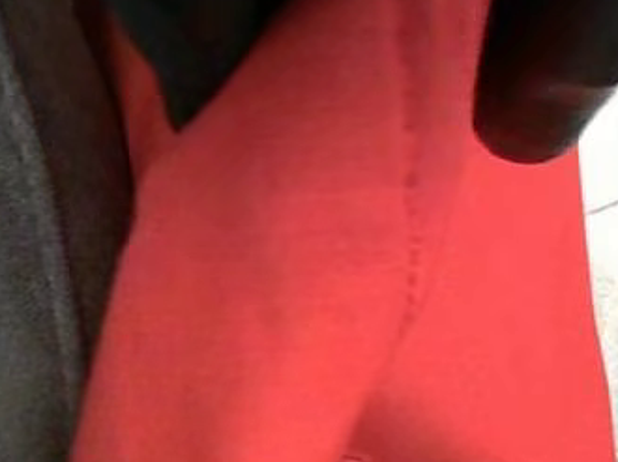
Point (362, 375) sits 7 cm from the camera.
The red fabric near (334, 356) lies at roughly 6 cm from the camera.
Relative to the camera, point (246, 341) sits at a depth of 6 cm.
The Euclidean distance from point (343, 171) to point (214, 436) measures 3 cm.
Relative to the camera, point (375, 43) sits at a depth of 6 cm.
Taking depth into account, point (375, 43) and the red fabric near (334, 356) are 3 cm apart.
